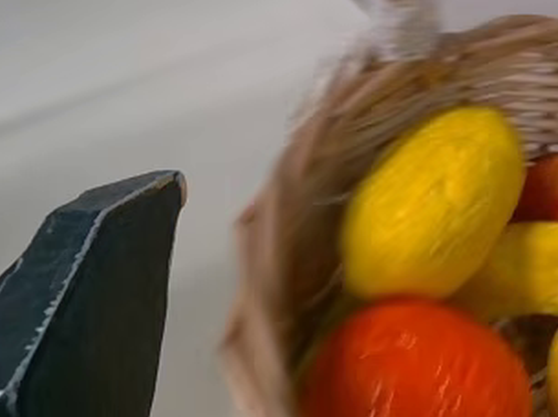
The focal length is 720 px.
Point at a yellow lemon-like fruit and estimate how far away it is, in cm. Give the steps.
Pixel: (430, 198)
Edges: (357, 297), (510, 124)
Span in pixels = sqrt((510 - 357)**2 + (297 - 124)**2) = 231 px
Actual span ~ 7.2 cm
Depth = focal length * actual span / span in pixels = 720 * 7.2 / 231 = 22.4 cm
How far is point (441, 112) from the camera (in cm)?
23.6
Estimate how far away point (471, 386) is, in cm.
18.0
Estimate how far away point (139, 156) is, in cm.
31.6
